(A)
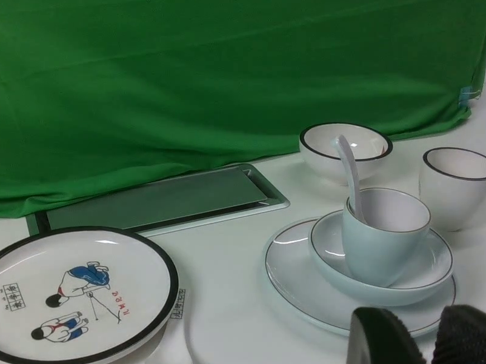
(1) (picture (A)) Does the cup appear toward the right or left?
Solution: right
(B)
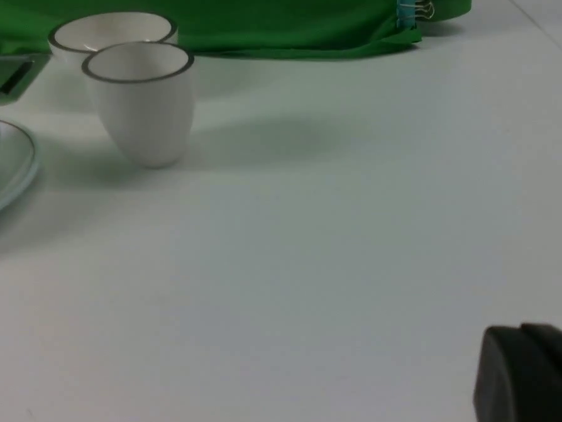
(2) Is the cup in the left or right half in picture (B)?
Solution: left
